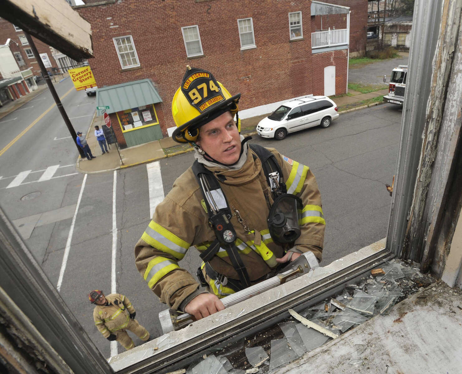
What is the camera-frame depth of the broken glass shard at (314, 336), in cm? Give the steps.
Edge pixels: (299, 323), (311, 350)
Physical size parallel to the image plane: about 13.8 cm
Apparent size = sqrt((311 - 299)^2 + (350 - 323)^2) = 30 px
Focal length: about 280 px
Distance from the camera = focal length * physical size / apparent size = 280 * 13.8 / 30 = 128.8 cm
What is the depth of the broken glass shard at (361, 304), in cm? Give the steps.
Edge pixels: (347, 304), (373, 314)
Physical size parallel to the image plane: about 13.9 cm
Apparent size = sqrt((373 - 347)^2 + (314 - 304)^2) = 28 px
Distance from the camera = focal length * physical size / apparent size = 280 * 13.9 / 28 = 139.0 cm
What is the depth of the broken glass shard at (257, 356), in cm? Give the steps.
Edge pixels: (247, 347), (259, 366)
Physical size parallel to the image plane: about 10.2 cm
Apparent size = sqrt((259 - 247)^2 + (366 - 347)^2) = 22 px
Distance from the camera = focal length * physical size / apparent size = 280 * 10.2 / 22 = 129.8 cm
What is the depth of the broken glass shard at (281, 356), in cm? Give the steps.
Edge pixels: (272, 339), (272, 370)
Physical size parallel to the image plane: about 14.1 cm
Apparent size = 370 - 339 = 31 px
Distance from the camera = focal length * physical size / apparent size = 280 * 14.1 / 31 = 127.4 cm
